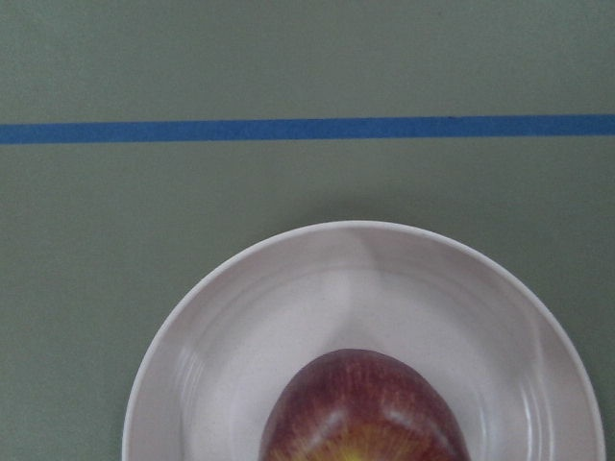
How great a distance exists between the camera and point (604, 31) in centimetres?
21.0

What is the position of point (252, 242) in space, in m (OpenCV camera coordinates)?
(-0.027, 0.005, 0.217)

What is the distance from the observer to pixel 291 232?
18.9 cm

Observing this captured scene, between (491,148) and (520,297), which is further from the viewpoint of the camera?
(491,148)

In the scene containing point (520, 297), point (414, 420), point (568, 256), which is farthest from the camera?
point (568, 256)

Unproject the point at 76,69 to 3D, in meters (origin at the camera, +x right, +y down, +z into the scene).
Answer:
(-0.115, -0.081, 0.222)

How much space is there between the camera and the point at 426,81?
8.41 inches

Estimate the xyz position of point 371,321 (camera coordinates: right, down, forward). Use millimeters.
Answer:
(30, 41, 208)

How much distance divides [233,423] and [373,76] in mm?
178

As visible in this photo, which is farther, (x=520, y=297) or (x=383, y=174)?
(x=383, y=174)

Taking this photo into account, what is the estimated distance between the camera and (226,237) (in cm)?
21.7

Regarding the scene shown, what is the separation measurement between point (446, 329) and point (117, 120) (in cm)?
18.8

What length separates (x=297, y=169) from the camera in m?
0.216

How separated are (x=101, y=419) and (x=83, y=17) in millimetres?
200

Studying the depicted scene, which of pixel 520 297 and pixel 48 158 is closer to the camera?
pixel 520 297

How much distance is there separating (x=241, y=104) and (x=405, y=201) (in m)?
0.092

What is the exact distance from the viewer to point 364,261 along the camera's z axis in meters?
0.202

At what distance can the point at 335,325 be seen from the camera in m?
0.208

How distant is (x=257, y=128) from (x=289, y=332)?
0.100m

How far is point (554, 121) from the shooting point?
210 mm

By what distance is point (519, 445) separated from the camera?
0.661 ft

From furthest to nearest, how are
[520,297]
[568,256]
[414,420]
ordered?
[568,256] → [520,297] → [414,420]

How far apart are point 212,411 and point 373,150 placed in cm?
14.6
